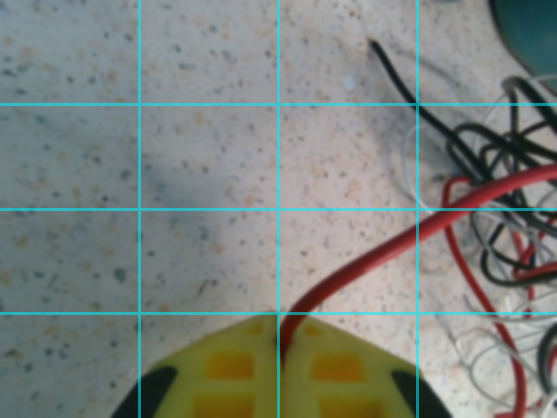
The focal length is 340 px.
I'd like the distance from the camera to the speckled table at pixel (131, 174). 3.9 in
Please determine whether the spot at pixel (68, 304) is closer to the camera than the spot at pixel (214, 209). Yes
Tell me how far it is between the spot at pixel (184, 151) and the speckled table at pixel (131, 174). 0.7 in
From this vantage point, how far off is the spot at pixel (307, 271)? 5.1 in
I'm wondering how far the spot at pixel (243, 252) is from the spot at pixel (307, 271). 1.1 in
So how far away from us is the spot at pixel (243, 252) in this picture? 4.6 in
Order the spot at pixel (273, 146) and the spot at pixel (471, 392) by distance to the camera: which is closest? The spot at pixel (273, 146)
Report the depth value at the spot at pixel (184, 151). 4.2 in
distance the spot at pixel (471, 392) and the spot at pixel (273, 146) 6.6 in
